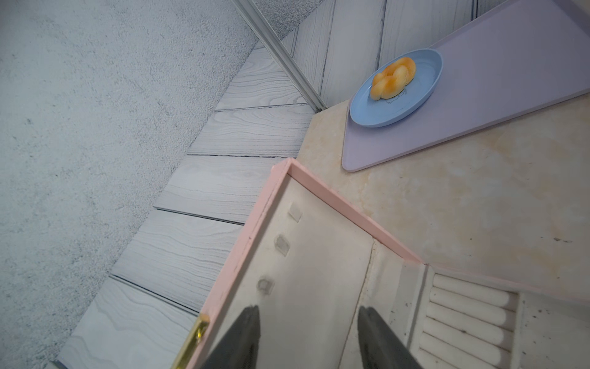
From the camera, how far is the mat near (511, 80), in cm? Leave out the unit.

31.0

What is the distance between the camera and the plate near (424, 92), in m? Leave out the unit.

0.391

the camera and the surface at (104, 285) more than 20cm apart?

Yes.

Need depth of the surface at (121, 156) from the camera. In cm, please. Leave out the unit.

40.2

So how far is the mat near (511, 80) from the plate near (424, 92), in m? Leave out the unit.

0.117

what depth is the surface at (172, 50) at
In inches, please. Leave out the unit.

18.8

